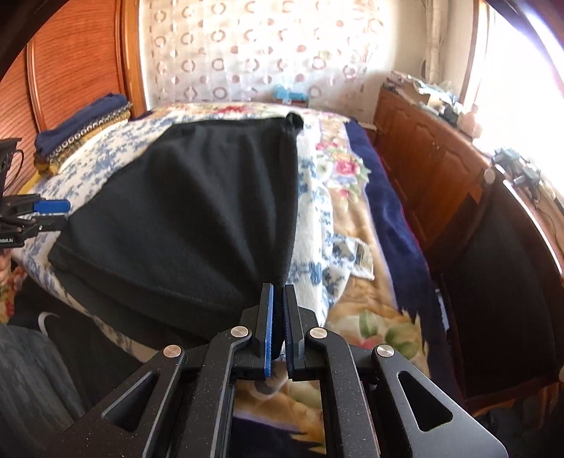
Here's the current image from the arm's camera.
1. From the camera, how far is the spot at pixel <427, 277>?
18.0 in
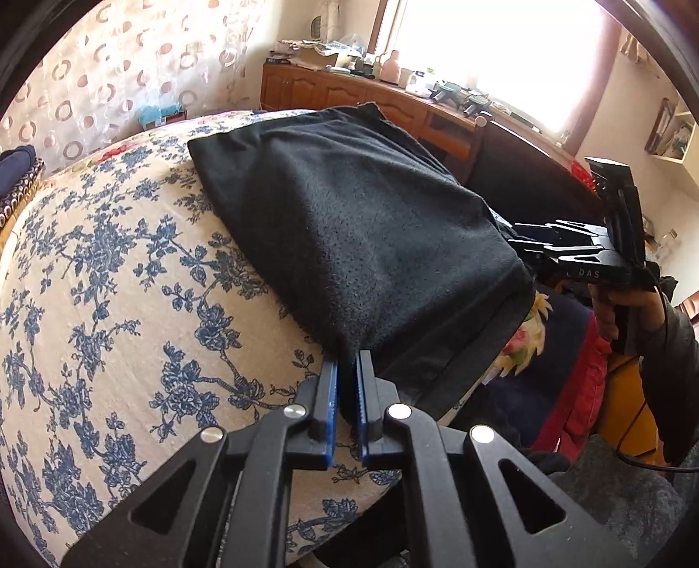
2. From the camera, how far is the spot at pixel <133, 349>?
4.5 in
